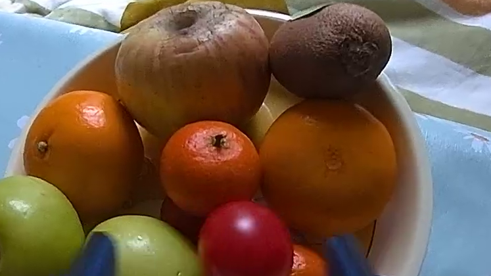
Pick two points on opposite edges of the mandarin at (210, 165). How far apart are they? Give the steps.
True size: about 3.8 cm
Edge pixels: (161, 185), (255, 148)
Size in the image = sqrt((255 - 161)^2 + (185 - 148)^2) = 101 px
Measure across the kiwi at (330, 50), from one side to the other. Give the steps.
True size: about 3.8 cm
Edge pixels: (330, 4), (330, 100)
Size in the image = 100 - 4 = 96 px
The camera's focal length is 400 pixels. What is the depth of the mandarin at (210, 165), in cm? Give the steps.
Distance from the camera = focal length * true size / size in the image = 400 * 3.8 / 101 = 15.0 cm
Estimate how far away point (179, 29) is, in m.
0.18
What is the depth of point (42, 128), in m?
0.17
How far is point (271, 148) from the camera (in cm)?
15.6
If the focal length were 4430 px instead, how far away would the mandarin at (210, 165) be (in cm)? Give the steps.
Distance from the camera = focal length * true size / size in the image = 4430 * 3.8 / 101 = 166.7 cm
